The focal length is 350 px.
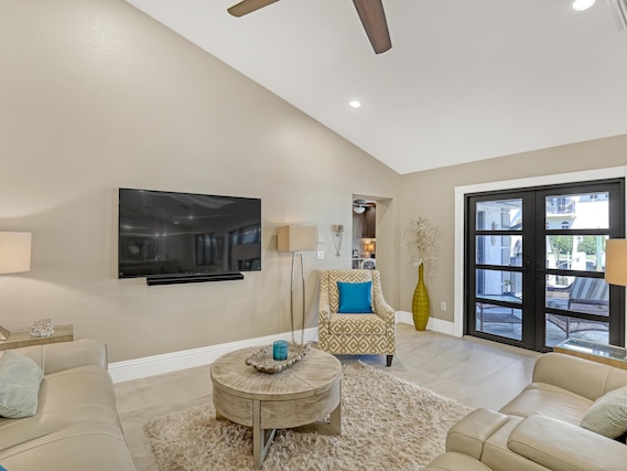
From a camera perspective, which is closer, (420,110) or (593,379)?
(593,379)

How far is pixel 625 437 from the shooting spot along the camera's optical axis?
1427mm

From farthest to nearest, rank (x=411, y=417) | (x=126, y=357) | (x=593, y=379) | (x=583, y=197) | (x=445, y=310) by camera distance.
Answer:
(x=445, y=310) → (x=583, y=197) → (x=126, y=357) → (x=411, y=417) → (x=593, y=379)

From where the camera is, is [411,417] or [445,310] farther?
[445,310]

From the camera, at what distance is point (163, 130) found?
3.49m

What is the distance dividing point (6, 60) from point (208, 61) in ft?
5.75

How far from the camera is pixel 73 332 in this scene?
2920 mm

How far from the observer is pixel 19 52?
9.25 ft

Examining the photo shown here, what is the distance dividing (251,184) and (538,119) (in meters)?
3.09

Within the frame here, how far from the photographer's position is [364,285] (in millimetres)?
4288

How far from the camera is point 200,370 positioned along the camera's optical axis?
11.8 feet

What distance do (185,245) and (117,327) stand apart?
3.19ft

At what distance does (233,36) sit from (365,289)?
3.07m

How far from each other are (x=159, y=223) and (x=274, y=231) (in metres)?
1.36

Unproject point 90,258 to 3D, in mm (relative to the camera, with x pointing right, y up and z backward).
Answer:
(-2008, -208, -3124)

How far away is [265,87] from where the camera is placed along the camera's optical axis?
4.19m

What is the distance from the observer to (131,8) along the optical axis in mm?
3341

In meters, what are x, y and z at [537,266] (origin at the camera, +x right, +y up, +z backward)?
(2.64, -0.36, -4.27)

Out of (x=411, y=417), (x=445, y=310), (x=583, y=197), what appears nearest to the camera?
(x=411, y=417)

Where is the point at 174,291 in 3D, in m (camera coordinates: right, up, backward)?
(-1.42, -0.57, -3.56)

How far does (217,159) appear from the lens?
3836 millimetres

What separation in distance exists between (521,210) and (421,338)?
2057 millimetres

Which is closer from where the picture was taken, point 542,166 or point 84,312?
point 84,312
